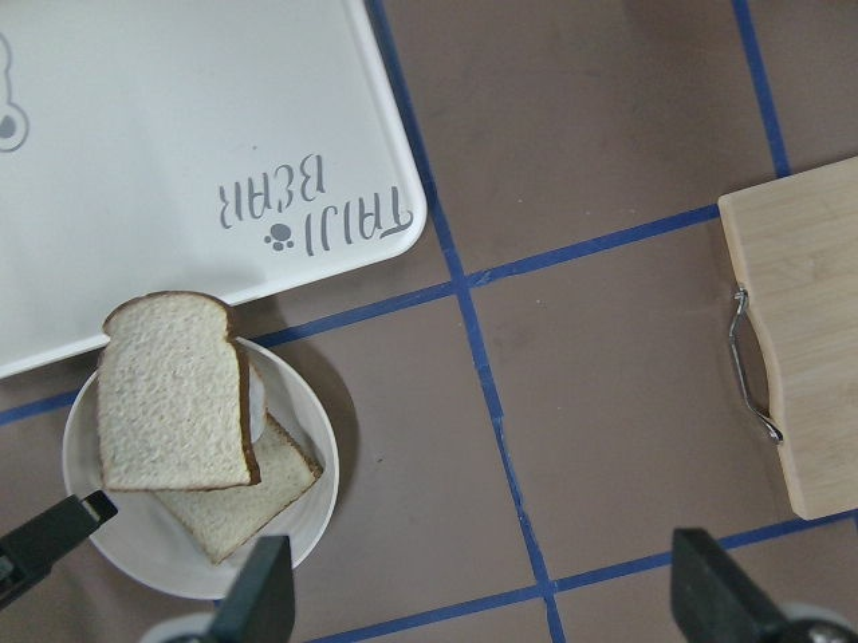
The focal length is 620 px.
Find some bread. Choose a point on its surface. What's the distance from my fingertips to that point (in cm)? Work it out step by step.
Where the fingertips would meet: pixel (477, 545), depth ≈ 16.0 cm
Bread: pixel (174, 371), depth ≈ 41.6 cm
Forward = object depth − fingertip depth = 41.6 − 16.0 = 25.6 cm
Right of the fingertips ≈ -18.3 cm
Down from the fingertips ≈ -2.4 cm
Straight-line distance = √(forward² + right² + down²) = √(25.6² + (-18.3)² + (-2.4)²) = 31.6 cm
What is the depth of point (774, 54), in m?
0.42
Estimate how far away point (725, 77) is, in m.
0.43
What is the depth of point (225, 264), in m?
0.45
